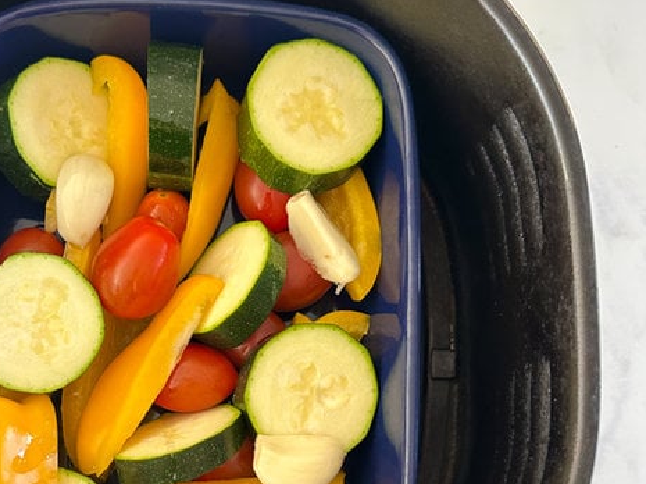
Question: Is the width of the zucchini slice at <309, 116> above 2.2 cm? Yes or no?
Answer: yes

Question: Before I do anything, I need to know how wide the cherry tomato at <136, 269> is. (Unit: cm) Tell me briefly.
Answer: The cherry tomato at <136, 269> measures 3 cm across.

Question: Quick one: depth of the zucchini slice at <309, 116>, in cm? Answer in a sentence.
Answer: The zucchini slice at <309, 116> appears at a camera distance of 53 cm.

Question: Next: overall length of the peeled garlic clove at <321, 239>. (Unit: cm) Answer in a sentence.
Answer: Measured along its longest side, the peeled garlic clove at <321, 239> is about 3 cm.

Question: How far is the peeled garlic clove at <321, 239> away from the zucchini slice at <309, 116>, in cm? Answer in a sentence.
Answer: The zucchini slice at <309, 116> lies at a distance from the peeled garlic clove at <321, 239> of about 4 cm.

